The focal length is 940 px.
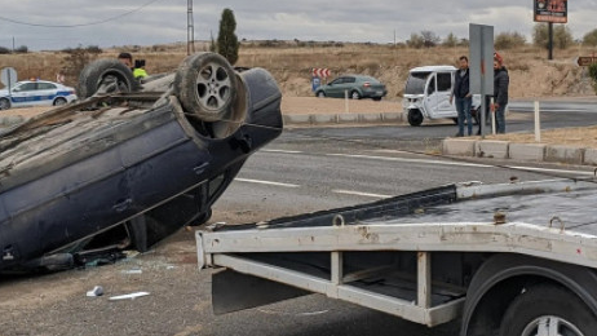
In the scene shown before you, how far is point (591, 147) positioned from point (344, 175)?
4.66m

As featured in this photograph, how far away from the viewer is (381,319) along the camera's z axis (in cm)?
583

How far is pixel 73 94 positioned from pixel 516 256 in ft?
120

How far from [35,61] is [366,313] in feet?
235

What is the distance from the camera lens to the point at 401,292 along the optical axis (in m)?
4.41

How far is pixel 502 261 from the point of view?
3.89 m

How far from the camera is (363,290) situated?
4.52 meters

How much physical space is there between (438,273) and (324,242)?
0.61 metres

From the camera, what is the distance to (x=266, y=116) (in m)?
8.04

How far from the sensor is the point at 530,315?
3.82m

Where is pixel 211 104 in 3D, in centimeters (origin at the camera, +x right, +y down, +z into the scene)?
(-69, -51, 749)

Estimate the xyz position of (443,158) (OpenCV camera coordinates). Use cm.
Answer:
(260, -17, 1670)

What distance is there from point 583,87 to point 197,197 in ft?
154

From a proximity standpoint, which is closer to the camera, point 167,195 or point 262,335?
point 262,335

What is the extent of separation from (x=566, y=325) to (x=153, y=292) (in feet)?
12.1

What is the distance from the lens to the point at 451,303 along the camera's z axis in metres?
4.18

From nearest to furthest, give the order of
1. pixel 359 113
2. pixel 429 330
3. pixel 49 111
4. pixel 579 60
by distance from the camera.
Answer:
pixel 429 330 → pixel 49 111 → pixel 359 113 → pixel 579 60

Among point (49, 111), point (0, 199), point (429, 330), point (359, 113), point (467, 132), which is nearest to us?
point (429, 330)

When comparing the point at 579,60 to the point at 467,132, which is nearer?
the point at 467,132

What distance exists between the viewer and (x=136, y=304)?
21.1 ft

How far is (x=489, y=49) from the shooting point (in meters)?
17.7

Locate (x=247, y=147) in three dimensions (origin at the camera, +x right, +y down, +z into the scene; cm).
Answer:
(-43, -17, 788)

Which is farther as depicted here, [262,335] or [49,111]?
[49,111]
